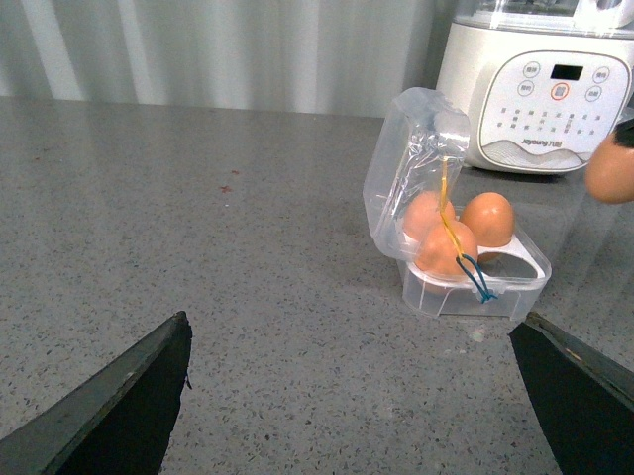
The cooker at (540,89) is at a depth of 437 millimetres.
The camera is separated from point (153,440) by 82 millimetres.
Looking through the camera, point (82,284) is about 289 millimetres away.
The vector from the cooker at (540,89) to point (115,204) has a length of 473 millimetres.
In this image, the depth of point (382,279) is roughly 309 millimetres.
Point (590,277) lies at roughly 329 millimetres from the camera.
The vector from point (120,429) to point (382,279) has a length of 254 millimetres.
